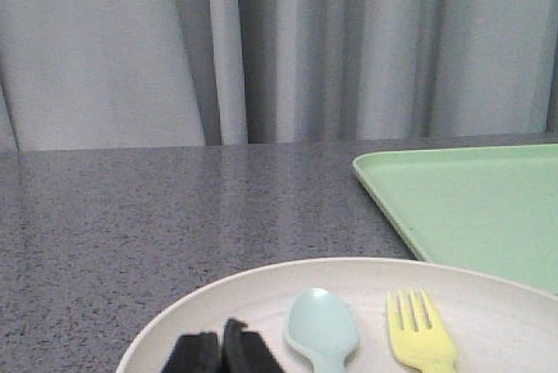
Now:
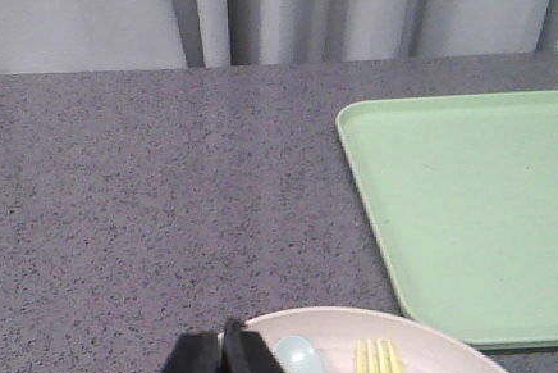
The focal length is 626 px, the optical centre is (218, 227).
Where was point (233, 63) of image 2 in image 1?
[250, 142]
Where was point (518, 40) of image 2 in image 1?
[526, 123]
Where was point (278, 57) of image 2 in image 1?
[293, 137]
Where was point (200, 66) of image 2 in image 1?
[218, 144]
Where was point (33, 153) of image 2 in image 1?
[51, 194]
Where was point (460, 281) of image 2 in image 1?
[496, 265]
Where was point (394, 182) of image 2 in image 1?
[416, 204]
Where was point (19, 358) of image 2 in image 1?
[13, 323]
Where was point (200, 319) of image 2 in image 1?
hidden
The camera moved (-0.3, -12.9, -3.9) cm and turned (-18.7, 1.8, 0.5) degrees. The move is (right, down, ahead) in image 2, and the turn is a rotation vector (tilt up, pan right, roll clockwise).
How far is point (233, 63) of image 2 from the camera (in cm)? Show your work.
Same point in image 1: (250, 142)
Lens distortion: small
Without the rotation = (250, 142) rotated by (18.7, -1.8, -0.5) degrees = (231, -84)
Shift in y = -84 - 63 = -147 px
Pixels from centre = -84 - 227 = -311 px
Depth = (focal length * move down - pixels from centre * move ahead) / shift = (626 * (-12.9) - (-311) * (-3.9)) / (-147) = (-8075.4 - 1212.9) / (-147) = -9288.3 / (-147) = 63.2 cm
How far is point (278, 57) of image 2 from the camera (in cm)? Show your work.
Same point in image 1: (293, 137)
Lens distortion: small
Without the rotation = (293, 137) rotated by (18.7, -1.8, -0.5) degrees = (278, -90)
Shift in y = -90 - 57 = -147 px
Pixels from centre = -90 - 227 = -317 px
Depth = (focal length * move down - pixels from centre * move ahead) / shift = (626 * (-12.9) - (-317) * (-3.9)) / (-147) = (-8075.4 - 1236.3) / (-147) = -9311.7 / (-147) = 63.3 cm
